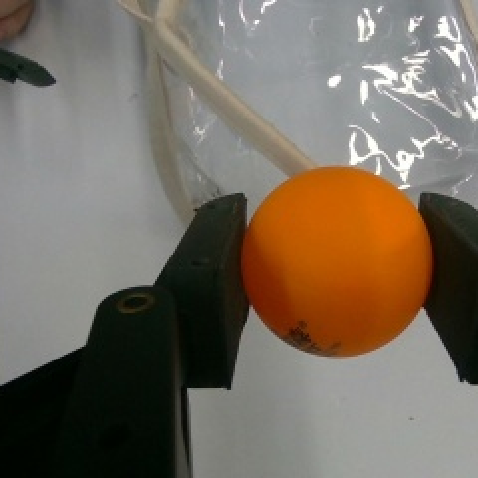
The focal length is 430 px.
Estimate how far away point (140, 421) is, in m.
0.050
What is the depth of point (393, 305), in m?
0.088
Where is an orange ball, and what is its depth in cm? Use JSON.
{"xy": [335, 253], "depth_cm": 8.6}
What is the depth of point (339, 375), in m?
0.307
